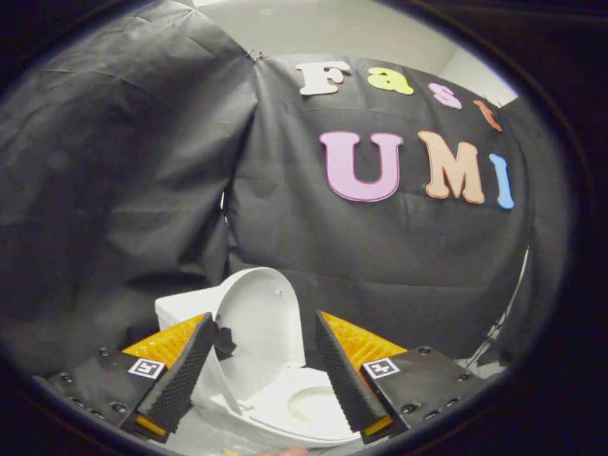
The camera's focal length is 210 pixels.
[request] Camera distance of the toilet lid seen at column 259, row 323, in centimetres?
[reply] About 45.0 cm.
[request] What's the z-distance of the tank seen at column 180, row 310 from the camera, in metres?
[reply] About 0.301 m.
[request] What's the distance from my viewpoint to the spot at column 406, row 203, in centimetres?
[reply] About 66.3 cm.
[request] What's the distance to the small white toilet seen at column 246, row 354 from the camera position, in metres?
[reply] About 0.386 m.
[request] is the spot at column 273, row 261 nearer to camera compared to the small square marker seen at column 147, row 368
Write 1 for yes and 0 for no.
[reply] 0
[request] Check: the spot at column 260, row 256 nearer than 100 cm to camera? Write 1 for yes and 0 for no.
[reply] 1
